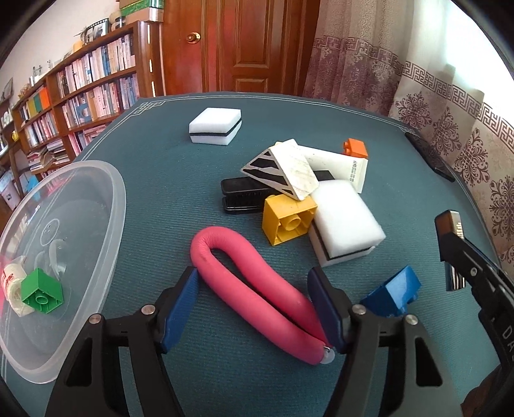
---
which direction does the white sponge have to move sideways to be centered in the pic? left
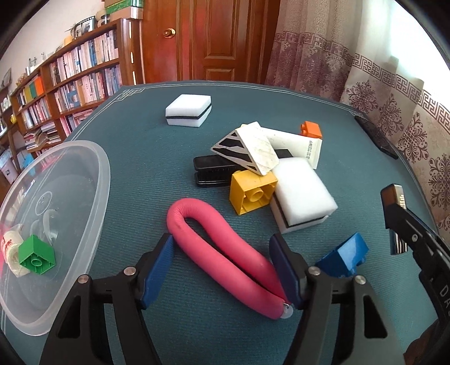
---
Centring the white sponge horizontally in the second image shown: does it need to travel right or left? left
